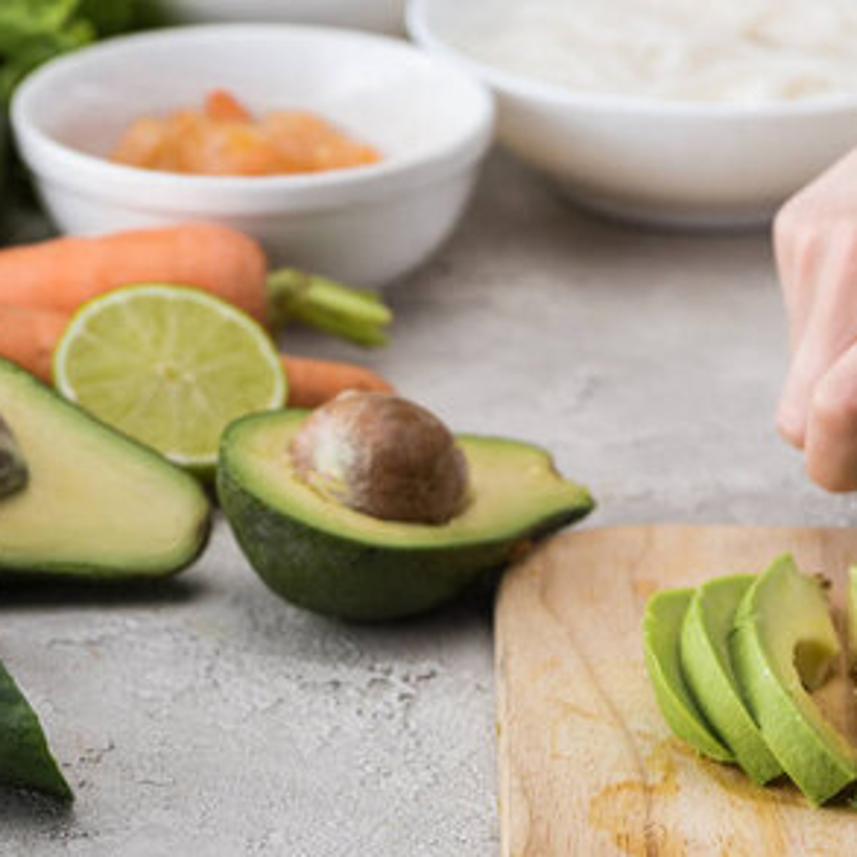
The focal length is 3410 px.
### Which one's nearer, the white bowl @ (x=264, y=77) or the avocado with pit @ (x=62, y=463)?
The avocado with pit

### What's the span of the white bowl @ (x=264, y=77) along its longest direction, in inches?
5.8 inches

